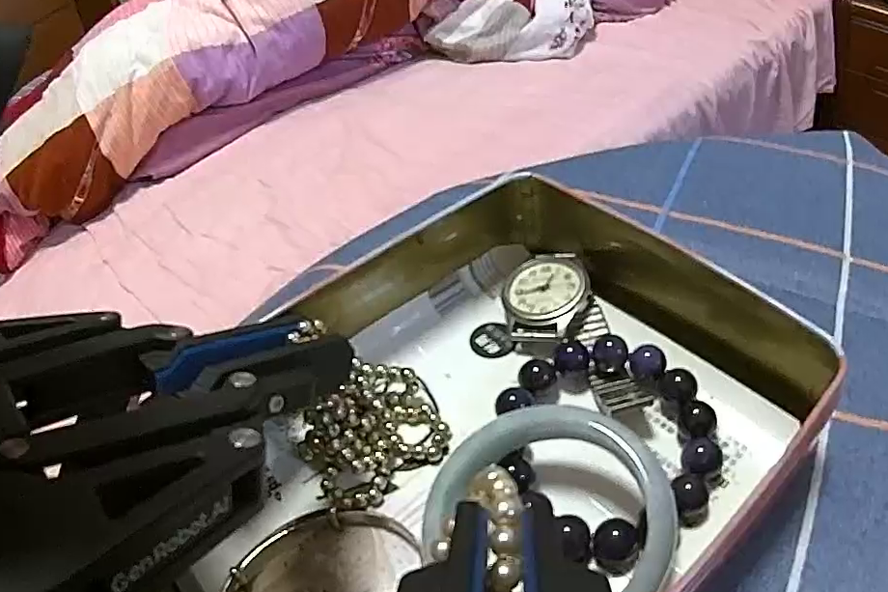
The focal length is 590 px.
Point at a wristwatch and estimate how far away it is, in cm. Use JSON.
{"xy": [547, 292], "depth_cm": 22.6}
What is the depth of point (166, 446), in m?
0.11
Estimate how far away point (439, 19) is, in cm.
85.3
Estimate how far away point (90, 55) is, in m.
0.65
